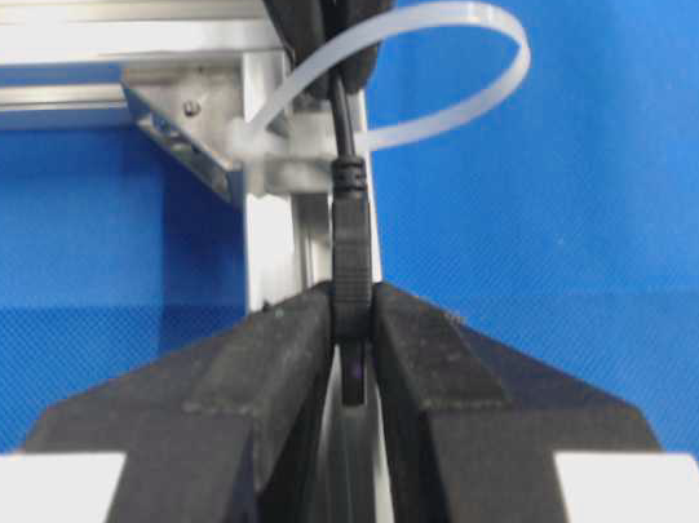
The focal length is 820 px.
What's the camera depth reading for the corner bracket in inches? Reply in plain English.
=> Close to 7.7 inches.
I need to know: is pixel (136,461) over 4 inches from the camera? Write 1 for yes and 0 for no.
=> 0
